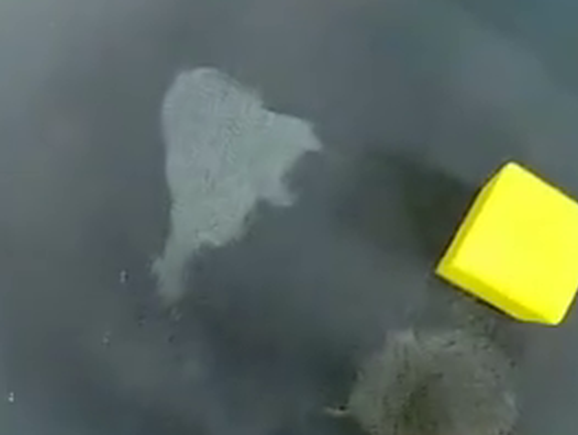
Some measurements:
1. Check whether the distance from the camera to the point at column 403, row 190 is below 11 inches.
Yes.
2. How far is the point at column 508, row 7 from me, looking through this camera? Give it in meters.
About 0.144 meters.
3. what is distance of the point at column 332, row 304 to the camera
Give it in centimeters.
About 13.2 centimeters.
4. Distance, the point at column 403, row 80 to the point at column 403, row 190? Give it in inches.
About 1.5 inches.
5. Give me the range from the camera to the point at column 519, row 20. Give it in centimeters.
About 14.2 centimeters.
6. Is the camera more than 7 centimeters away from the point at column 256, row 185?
Yes.
